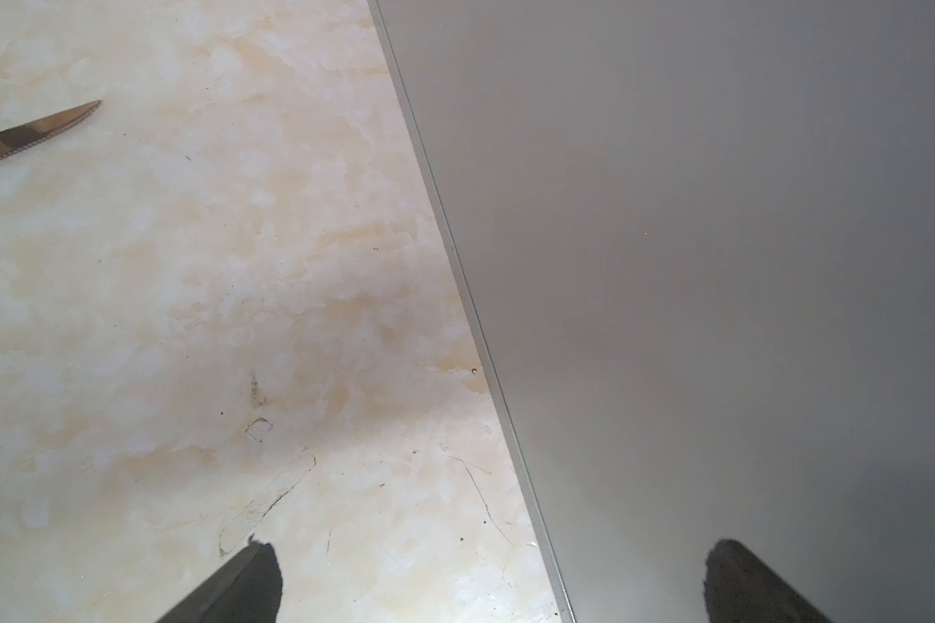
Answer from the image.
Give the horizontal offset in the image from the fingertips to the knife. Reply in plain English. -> Seen from the wrist camera, the knife is offset from the fingertips by 31.1 cm left.
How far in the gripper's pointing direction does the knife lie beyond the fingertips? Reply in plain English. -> The along-axis distance from the fingertips to the knife works out to 27.5 cm.
